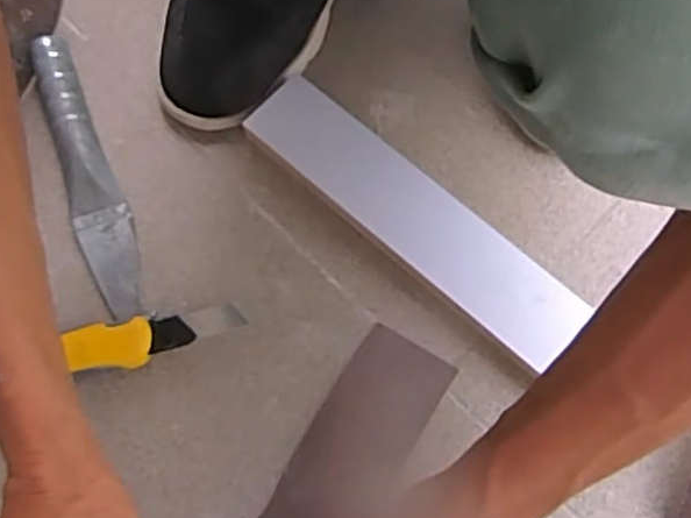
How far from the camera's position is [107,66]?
1.790 ft

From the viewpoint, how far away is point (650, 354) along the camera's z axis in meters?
0.27

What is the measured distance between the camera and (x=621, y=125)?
18.8 cm

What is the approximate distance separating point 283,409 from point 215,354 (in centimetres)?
5.5

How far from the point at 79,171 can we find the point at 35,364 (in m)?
0.19

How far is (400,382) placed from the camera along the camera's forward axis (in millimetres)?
464

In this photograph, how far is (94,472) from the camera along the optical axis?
0.36 meters

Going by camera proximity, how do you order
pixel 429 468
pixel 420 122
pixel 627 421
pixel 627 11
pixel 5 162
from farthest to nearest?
1. pixel 420 122
2. pixel 429 468
3. pixel 5 162
4. pixel 627 421
5. pixel 627 11

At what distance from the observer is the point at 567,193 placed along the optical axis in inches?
19.83

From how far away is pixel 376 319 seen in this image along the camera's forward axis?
1.565 feet

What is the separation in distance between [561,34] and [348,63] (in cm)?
37.2

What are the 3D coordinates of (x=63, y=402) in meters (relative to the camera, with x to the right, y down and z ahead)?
(-0.127, 0.065, 0.350)

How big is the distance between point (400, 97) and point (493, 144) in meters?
0.07

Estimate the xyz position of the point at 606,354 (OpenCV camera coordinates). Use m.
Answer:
(0.099, 0.036, 0.285)

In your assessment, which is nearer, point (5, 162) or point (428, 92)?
point (5, 162)

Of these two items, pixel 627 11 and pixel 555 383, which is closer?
pixel 627 11

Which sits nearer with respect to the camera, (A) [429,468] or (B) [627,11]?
(B) [627,11]

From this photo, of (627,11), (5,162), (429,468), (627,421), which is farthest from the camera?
(429,468)

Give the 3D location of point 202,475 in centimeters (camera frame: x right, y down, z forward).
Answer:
(-8.3, 12.8, 44.9)

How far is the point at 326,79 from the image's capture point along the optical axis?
1.750 ft

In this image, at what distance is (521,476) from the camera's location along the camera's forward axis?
306 mm

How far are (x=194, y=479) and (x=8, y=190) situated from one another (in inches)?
8.00

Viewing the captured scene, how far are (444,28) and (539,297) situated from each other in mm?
209
